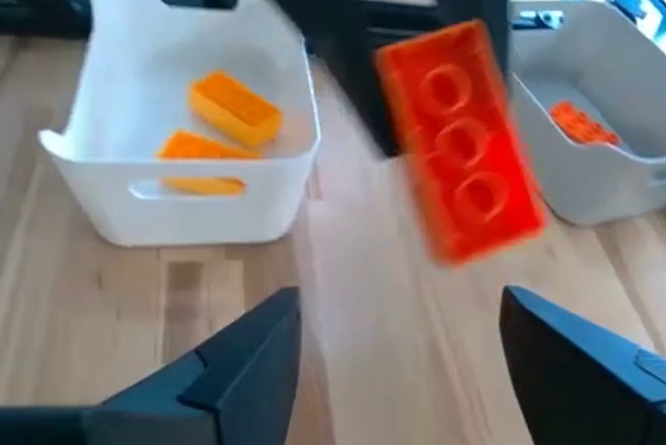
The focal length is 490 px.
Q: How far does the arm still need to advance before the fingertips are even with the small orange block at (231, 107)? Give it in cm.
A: The approach depth from the fingertips to the small orange block at (231, 107) is about 27.5 centimeters.
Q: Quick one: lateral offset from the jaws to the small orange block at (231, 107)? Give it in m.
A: The left/right gap between the gripper fingers and the small orange block at (231, 107) measures 0.107 meters to the left.
